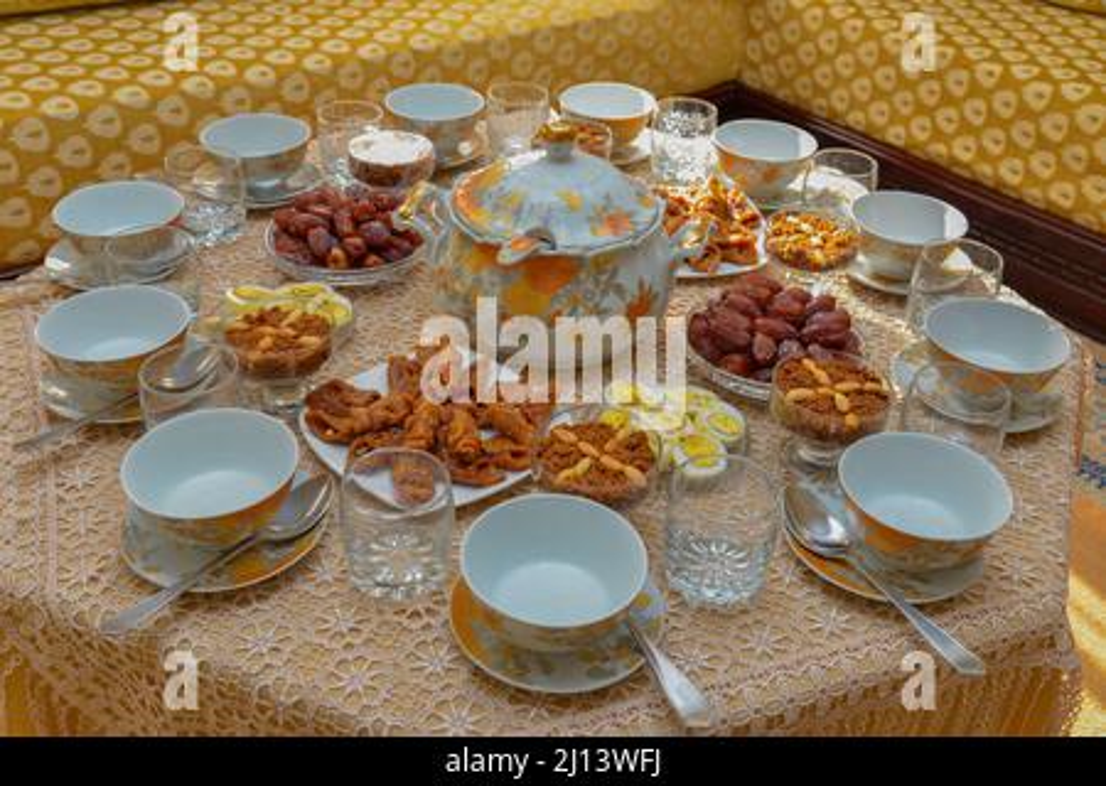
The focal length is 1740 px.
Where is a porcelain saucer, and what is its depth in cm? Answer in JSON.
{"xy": [551, 666], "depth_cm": 112.6}
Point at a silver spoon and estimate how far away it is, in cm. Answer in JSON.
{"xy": [274, 531], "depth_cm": 120.6}
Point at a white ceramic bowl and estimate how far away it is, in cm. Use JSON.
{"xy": [554, 568], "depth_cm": 118.4}
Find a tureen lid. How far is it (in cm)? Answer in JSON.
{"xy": [554, 200], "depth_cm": 131.4}
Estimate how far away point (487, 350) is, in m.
1.359
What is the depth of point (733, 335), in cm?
136.4
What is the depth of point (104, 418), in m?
1.309
